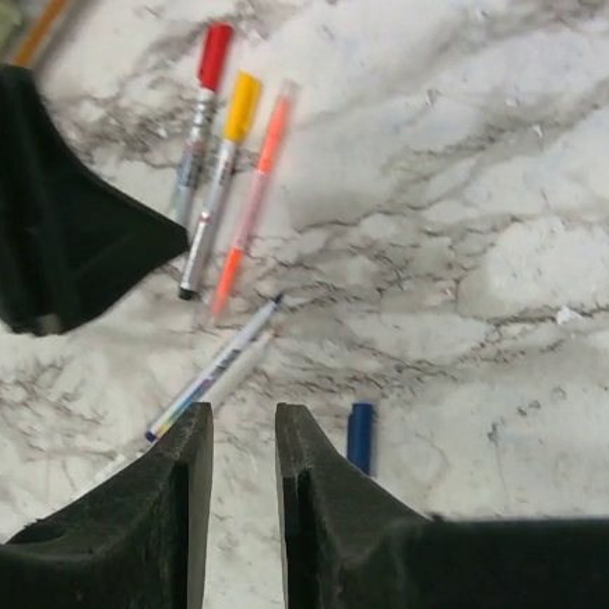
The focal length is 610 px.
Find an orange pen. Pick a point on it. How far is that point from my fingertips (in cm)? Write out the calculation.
Where the fingertips would meet: pixel (246, 414), depth ≈ 14.9 cm
Orange pen: pixel (284, 104), depth ≈ 36.3 cm
Forward = object depth − fingertip depth = 36.3 − 14.9 = 21.4 cm
Right of the fingertips ≈ 1.3 cm
Down from the fingertips ≈ -16.0 cm
Distance = √(forward² + right² + down²) = √(21.4² + 1.3² + (-16.0)²) = 26.8 cm
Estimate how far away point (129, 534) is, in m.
0.07
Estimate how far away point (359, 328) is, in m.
0.34
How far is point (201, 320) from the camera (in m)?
0.39
